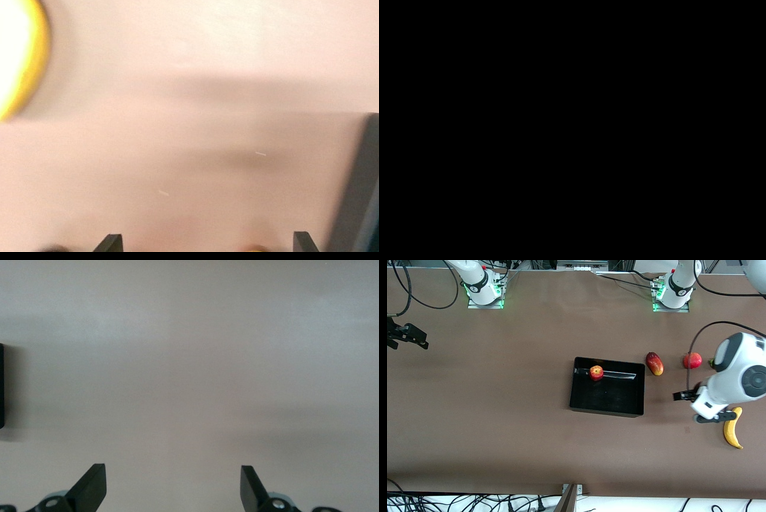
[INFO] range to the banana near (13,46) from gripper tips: 0.345 m
